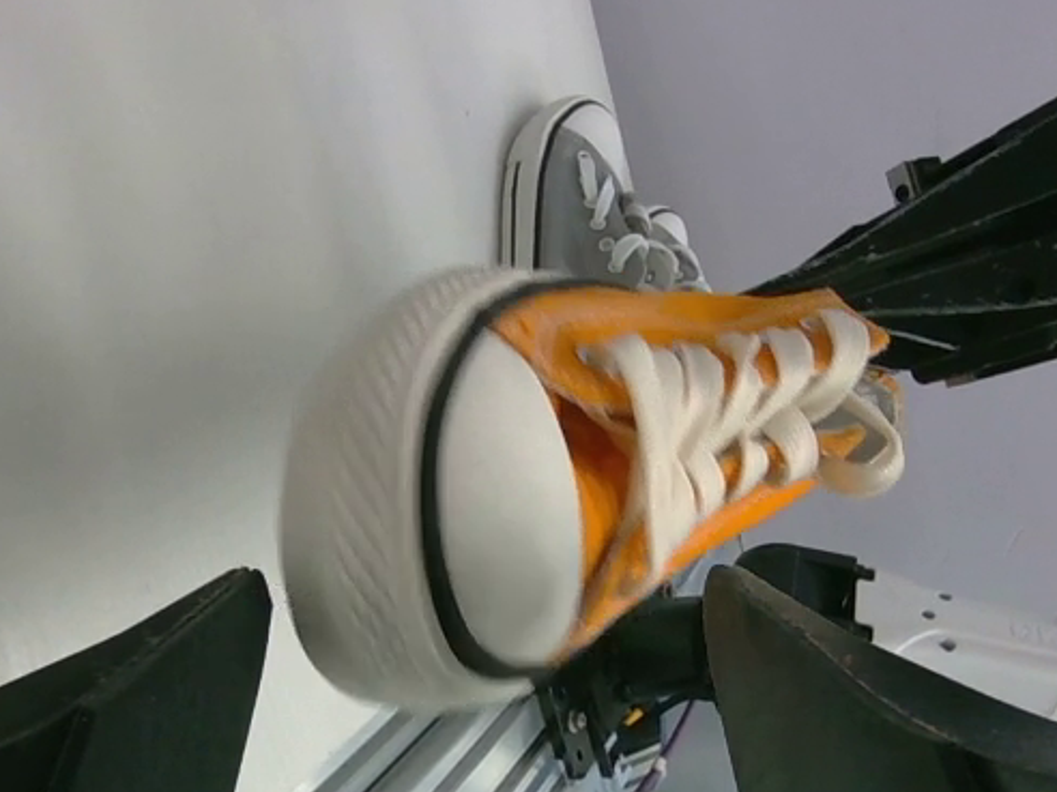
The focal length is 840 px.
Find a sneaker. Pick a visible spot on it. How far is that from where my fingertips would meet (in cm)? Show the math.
Where the fingertips would meet: pixel (482, 590), depth: about 14.9 cm
Sneaker: pixel (525, 447), depth: about 13.9 cm
Ahead = object depth - fingertip depth = 13.9 - 14.9 = -1.0 cm
Right of the fingertips: about 0.7 cm
Down from the fingertips: about -2.5 cm
Distance = sqrt(ahead^2 + right^2 + down^2) = sqrt((-1.0)^2 + 0.7^2 + (-2.5)^2) = 2.8 cm
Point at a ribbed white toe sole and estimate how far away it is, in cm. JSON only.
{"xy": [368, 625], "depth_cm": 13.3}
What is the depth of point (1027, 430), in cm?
66.9
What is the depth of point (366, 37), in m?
0.406
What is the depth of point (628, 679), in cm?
51.6
